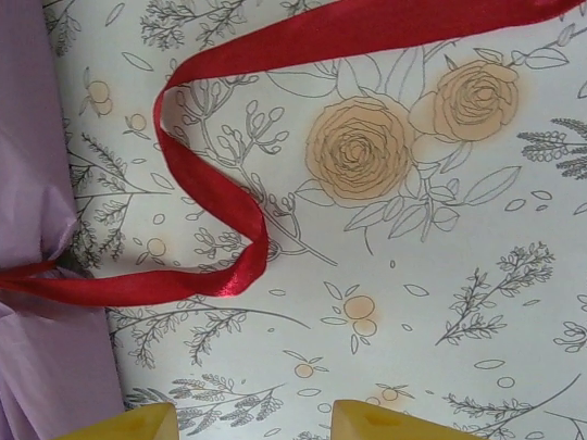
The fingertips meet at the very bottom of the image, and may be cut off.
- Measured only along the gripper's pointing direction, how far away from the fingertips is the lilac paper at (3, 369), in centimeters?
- 6.6 cm.
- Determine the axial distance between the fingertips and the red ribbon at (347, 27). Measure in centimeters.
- 9.4 cm.
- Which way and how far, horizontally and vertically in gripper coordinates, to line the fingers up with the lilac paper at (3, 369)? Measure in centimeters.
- 10.0 cm to the left / 4.0 cm down.
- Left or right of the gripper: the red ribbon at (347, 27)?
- Right.
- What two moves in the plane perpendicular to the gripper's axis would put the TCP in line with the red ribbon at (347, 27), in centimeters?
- 3.3 cm to the right / 8.3 cm up.
